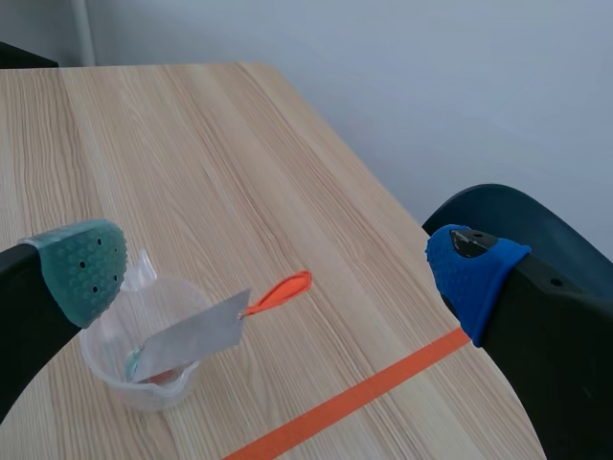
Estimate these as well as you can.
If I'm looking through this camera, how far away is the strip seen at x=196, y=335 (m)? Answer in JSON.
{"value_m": 0.286}
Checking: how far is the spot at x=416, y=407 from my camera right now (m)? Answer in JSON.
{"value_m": 0.375}
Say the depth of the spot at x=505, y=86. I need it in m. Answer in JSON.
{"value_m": 0.891}
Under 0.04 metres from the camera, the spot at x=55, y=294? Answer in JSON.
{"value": false}
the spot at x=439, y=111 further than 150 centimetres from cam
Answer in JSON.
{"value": false}
